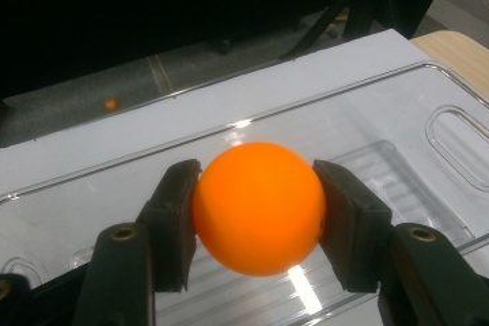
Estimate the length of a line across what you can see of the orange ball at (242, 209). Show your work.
Real size: about 3.7 cm
Endpoints: (193, 209), (325, 209)
Size in the image = 325 - 193 = 132 px
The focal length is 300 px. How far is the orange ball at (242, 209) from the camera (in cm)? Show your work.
Depth = focal length * real size / size in the image = 300 * 3.7 / 132 = 8.4 cm
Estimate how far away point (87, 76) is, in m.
1.330
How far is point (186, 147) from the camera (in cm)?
15.4
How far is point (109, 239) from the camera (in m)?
0.066
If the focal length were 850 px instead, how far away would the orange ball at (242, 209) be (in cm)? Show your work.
Depth = focal length * real size / size in the image = 850 * 3.7 / 132 = 23.8 cm
